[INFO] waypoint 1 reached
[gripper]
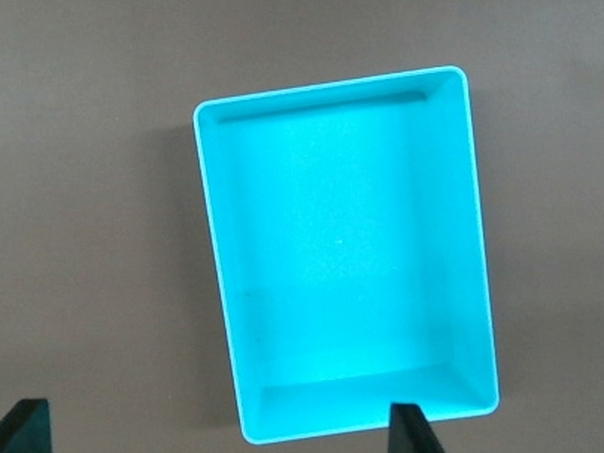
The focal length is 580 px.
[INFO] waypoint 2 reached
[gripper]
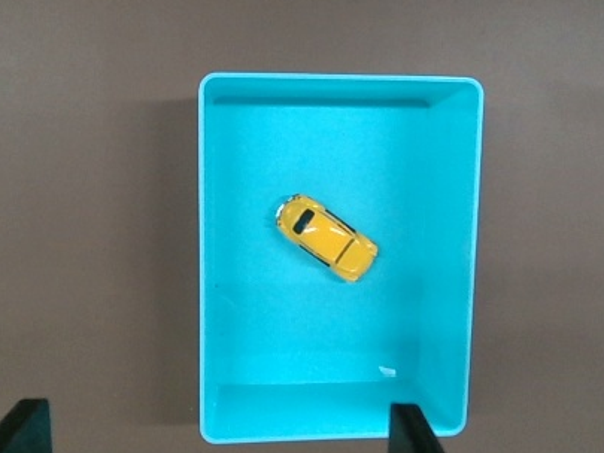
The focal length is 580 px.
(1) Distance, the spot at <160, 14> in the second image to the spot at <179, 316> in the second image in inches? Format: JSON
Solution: {"estimate_in": 11.9}
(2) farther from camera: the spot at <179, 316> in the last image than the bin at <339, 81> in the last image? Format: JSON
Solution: {"estimate": true}
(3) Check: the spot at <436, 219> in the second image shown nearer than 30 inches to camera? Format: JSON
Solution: {"estimate": true}
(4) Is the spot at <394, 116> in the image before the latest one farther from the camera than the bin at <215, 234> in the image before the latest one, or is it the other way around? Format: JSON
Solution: {"estimate": "spot at <394, 116> in the image before the latest one"}
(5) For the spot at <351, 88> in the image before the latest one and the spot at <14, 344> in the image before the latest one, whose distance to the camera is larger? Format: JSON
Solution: {"estimate": "spot at <14, 344> in the image before the latest one"}
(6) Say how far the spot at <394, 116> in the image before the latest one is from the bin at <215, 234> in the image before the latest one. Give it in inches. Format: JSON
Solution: {"estimate_in": 9.1}
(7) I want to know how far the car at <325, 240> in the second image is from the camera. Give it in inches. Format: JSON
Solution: {"estimate_in": 21.6}
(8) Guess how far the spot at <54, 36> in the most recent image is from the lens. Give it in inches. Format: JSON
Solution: {"estimate_in": 21.0}
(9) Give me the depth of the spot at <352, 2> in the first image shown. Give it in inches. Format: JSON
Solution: {"estimate_in": 23.2}
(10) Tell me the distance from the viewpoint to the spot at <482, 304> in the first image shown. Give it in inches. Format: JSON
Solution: {"estimate_in": 20.8}
